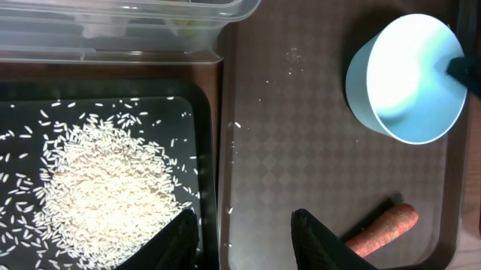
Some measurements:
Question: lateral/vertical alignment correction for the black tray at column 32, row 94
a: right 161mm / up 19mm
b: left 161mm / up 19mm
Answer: b

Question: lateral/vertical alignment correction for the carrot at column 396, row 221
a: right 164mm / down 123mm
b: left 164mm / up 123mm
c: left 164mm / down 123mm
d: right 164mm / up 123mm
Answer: a

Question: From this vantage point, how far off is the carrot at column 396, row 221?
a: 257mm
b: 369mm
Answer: a

